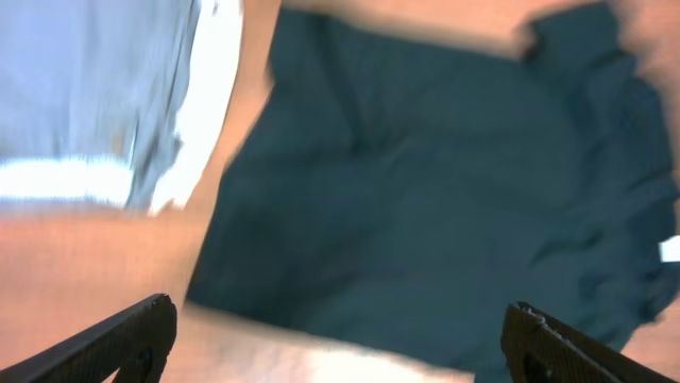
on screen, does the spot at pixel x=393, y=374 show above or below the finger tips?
below
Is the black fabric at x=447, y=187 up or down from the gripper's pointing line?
down
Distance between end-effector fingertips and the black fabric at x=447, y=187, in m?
0.40m
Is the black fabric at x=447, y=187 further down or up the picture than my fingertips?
up
